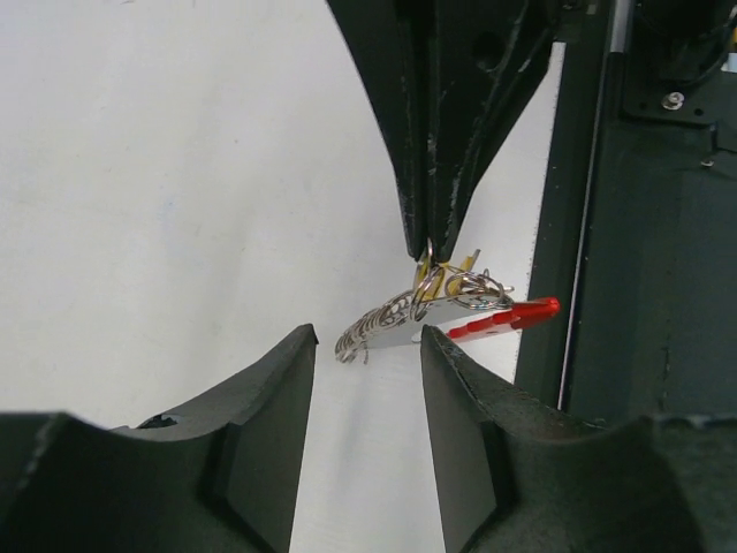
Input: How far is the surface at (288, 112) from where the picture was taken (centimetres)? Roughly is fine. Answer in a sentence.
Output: In this image, the depth of the surface at (288, 112) is roughly 39 cm.
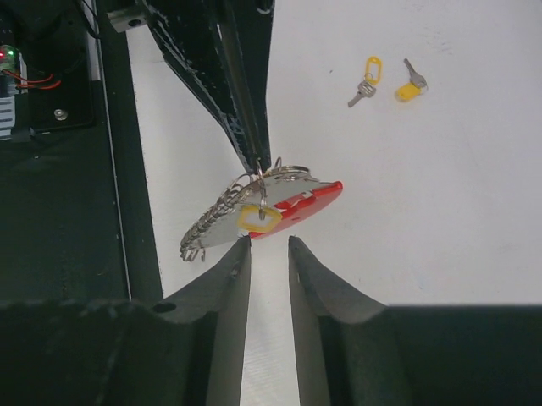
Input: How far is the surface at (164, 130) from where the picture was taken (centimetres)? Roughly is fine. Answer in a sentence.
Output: In this image, the depth of the surface at (164, 130) is roughly 41 cm.
